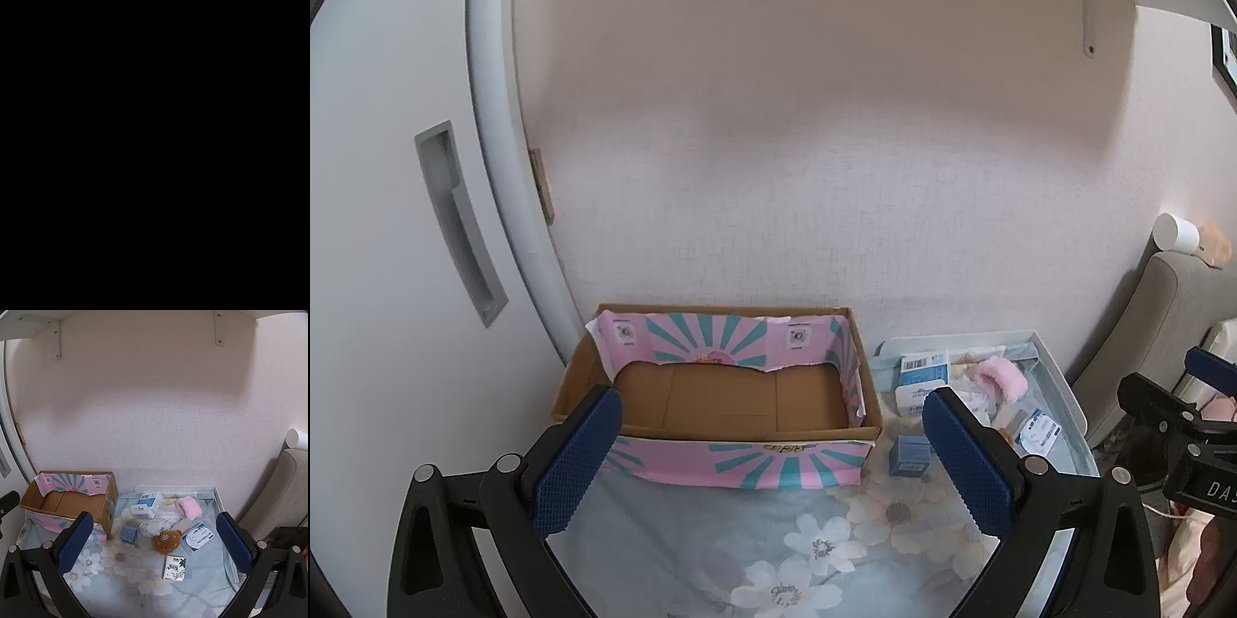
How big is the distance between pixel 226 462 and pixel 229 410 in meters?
0.147

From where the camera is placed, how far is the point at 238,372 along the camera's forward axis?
24.7 cm

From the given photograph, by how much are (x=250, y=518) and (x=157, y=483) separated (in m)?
0.401

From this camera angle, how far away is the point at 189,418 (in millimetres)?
326

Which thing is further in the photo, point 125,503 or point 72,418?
point 125,503

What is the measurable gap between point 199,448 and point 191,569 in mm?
308

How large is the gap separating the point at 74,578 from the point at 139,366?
519 millimetres

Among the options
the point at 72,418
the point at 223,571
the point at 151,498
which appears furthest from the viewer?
the point at 151,498

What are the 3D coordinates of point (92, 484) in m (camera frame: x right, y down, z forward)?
(-0.199, 0.066, 0.446)

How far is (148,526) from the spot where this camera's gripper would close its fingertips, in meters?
0.243

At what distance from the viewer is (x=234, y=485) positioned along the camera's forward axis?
1.399 ft

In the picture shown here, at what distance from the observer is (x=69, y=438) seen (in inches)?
15.06

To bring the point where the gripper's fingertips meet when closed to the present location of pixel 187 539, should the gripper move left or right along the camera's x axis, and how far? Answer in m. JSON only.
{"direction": "right", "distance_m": 0.084}

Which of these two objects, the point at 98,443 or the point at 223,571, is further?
the point at 98,443

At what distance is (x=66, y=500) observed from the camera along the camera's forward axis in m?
0.442

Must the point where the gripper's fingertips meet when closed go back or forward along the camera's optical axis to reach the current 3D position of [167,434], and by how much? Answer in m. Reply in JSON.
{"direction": "forward", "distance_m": 0.226}

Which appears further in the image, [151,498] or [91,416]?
[151,498]

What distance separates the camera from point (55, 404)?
31.8 cm

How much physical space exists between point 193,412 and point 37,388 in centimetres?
44.1

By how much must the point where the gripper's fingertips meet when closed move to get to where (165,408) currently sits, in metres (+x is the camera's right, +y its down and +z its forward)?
(0.028, -0.167, 0.188)

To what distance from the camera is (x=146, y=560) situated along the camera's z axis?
0.306 meters

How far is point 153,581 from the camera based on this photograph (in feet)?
0.855

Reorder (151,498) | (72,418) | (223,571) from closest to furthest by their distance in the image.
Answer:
(223,571) → (72,418) → (151,498)

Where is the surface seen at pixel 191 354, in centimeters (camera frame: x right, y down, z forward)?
(7.9, -23.0, 24.0)

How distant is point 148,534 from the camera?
34.1cm

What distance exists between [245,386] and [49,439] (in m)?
0.583

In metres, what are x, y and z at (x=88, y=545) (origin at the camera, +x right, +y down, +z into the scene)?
(-0.179, 0.220, 0.325)
